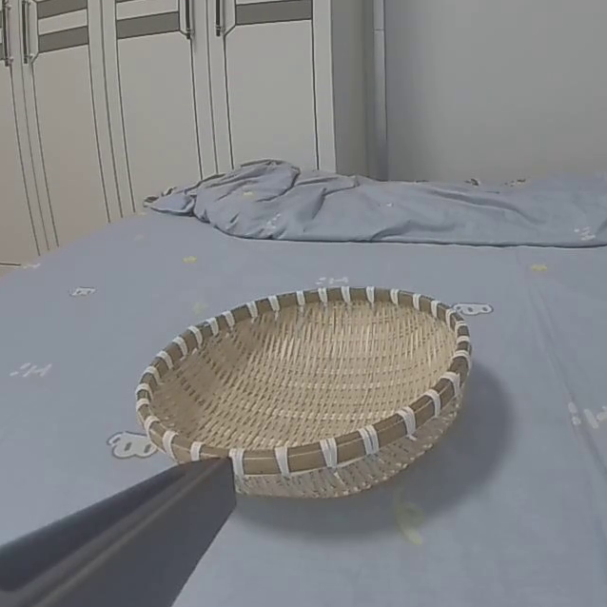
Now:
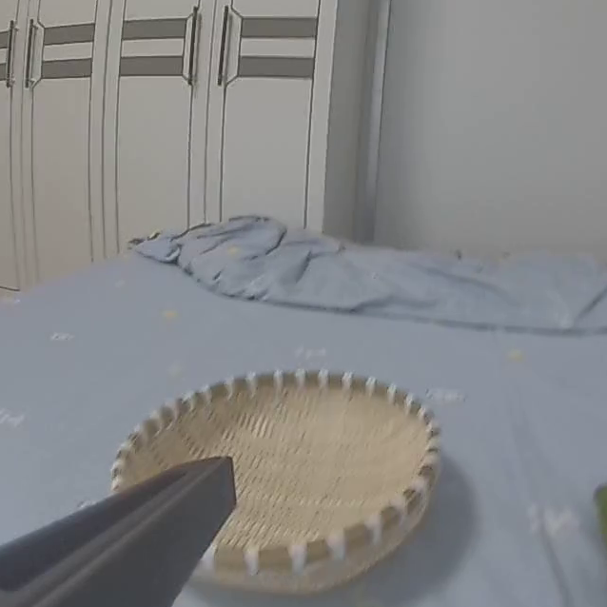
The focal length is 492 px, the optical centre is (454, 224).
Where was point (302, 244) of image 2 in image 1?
[316, 182]
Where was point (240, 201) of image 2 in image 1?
[250, 148]
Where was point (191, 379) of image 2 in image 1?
[213, 308]
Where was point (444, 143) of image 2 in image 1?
[451, 76]
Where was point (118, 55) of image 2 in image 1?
[113, 19]
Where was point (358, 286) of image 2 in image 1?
[375, 216]
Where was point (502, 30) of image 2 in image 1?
out of view
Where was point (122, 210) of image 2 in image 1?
[133, 173]
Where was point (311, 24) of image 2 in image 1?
out of view
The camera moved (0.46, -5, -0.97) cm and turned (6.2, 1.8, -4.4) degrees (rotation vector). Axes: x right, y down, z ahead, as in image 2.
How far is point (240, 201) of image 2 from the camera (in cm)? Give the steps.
In image 1: (250, 148)
Lens distortion: too large to triangulate
Estimated depth ≈ 145.0 cm
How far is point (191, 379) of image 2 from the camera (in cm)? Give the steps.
In image 1: (213, 308)
Lens distortion: too large to triangulate
Estimated depth ≈ 60.3 cm
